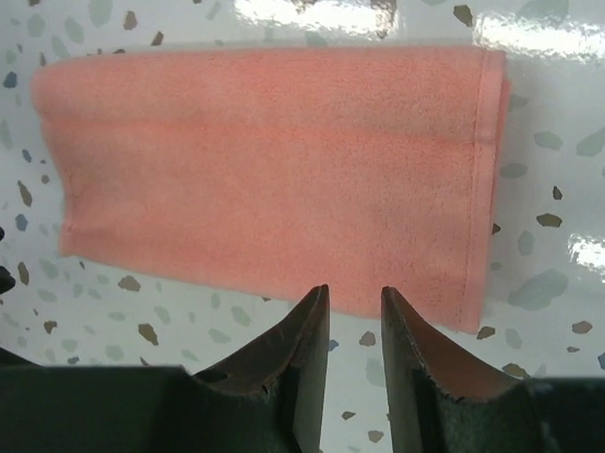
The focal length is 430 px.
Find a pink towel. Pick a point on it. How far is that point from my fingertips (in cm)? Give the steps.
Where the fingertips would meet: at (354, 297), depth ≈ 14.9 cm
Pink towel: at (268, 173), depth ≈ 20.9 cm
Ahead = object depth - fingertip depth = 20.9 - 14.9 = 6.0 cm
Right of the fingertips ≈ -4.2 cm
Down from the fingertips ≈ -5.3 cm
Distance = sqrt(ahead^2 + right^2 + down^2) = sqrt(6.0^2 + (-4.2)^2 + (-5.3)^2) = 9.0 cm
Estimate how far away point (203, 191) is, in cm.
22.8
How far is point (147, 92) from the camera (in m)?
0.212
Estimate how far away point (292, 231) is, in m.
0.216
